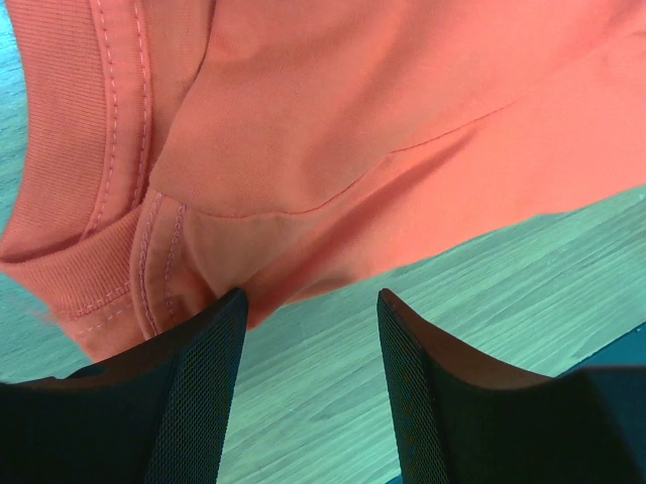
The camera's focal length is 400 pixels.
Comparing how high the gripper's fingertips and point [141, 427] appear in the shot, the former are higher.
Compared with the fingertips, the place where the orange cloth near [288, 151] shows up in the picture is higher.
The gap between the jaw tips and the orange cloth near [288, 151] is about 2.2 inches.
